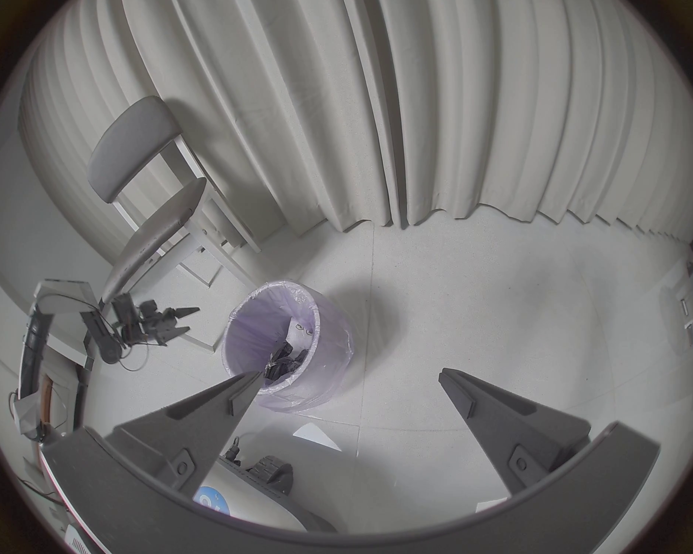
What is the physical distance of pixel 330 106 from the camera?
439mm

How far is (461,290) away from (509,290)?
15.8 cm

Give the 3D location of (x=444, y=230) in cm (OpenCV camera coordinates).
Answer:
(36.7, -17.4, 66.0)

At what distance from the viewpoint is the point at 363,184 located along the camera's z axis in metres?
0.622

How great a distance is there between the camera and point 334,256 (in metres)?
0.734

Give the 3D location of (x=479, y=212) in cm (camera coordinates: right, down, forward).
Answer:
(53.9, -26.3, 66.1)

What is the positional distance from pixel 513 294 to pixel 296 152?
2.795ft

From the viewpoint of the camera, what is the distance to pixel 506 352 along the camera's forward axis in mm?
389

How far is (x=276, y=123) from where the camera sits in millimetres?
500

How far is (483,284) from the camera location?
1.667 ft

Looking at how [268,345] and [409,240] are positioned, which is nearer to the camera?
[268,345]

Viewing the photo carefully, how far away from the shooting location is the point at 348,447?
373 mm

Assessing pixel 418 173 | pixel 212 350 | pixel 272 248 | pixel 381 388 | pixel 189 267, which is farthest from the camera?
pixel 189 267

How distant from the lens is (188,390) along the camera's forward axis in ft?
1.796

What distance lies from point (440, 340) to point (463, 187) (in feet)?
1.657

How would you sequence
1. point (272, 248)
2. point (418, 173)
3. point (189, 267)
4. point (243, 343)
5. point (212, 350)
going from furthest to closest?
point (189, 267)
point (272, 248)
point (212, 350)
point (418, 173)
point (243, 343)

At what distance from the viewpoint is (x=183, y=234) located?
13.91 inches

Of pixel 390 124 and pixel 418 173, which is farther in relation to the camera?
pixel 418 173

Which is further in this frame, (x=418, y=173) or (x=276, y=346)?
(x=418, y=173)

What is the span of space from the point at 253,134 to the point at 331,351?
0.659 m

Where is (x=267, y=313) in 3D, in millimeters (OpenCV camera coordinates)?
(-187, 86, 432)

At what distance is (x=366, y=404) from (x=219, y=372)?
0.523m

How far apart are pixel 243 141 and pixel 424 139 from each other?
557mm
